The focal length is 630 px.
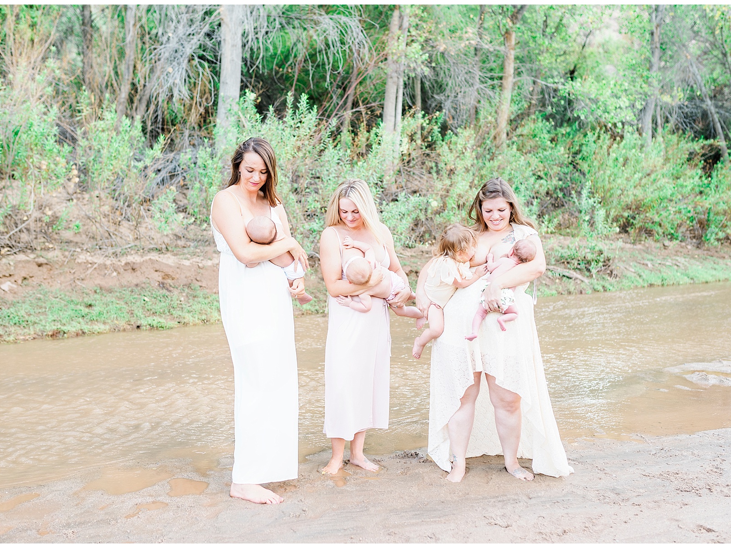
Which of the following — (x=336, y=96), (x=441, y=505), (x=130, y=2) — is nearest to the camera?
(x=441, y=505)

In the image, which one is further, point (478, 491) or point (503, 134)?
point (503, 134)

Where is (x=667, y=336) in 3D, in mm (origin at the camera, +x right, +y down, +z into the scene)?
(4147, 852, 8535)

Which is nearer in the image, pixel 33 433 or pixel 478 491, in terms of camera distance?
pixel 478 491

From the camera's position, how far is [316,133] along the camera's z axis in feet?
44.8

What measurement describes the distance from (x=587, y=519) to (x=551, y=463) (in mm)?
555

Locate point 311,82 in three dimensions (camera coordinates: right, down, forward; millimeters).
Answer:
(-1278, -4530, 14945)

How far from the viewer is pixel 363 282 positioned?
3.84m

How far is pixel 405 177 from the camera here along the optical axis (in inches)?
548

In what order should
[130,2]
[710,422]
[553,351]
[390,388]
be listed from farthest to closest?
[130,2] > [553,351] > [390,388] > [710,422]

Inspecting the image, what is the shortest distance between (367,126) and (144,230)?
22.3 feet

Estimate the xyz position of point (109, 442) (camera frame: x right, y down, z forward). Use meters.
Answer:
(-1.91, 1.25, 4.74)

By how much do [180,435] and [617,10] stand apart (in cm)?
1870

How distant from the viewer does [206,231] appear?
11918mm

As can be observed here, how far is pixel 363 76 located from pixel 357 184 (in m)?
12.0

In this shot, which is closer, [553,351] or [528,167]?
[553,351]

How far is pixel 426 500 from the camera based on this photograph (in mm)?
3491

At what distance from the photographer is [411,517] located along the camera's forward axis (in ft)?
10.7

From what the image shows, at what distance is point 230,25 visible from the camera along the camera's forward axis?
13.0 metres

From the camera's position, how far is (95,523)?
10.8ft

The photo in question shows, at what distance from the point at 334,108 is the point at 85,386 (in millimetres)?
10867

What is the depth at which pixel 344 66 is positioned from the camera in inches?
598

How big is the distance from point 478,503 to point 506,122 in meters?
14.7
